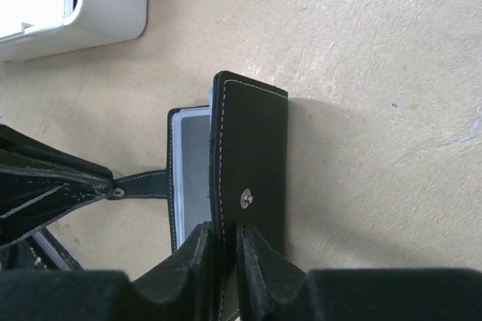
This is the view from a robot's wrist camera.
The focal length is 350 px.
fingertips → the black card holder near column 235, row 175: 0.020 m.
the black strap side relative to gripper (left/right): Left.
